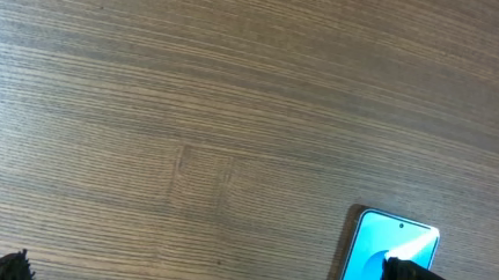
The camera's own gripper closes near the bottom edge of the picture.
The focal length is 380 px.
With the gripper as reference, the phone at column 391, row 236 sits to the right.
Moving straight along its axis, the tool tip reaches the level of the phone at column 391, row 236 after 155 millimetres.
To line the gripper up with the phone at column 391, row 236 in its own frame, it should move 137 millimetres to the right and 117 millimetres down.
